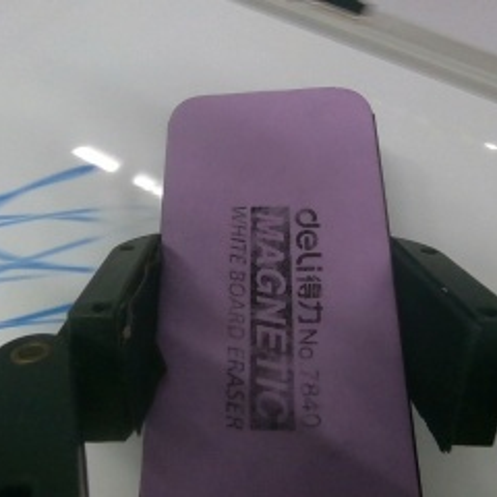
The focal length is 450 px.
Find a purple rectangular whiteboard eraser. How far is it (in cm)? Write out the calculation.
Position in the image: (278, 421)
Edge pixels: (160, 293), (392, 293)
Size in the image = 392 − 160 = 232 px
Actual size ≈ 4.3 cm
Distance from the camera = focal length × actual size ÷ size in the image = 450 × 4.3 ÷ 232 = 8.3 cm
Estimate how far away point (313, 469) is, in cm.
7.4
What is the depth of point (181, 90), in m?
0.149
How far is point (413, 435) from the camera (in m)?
0.075
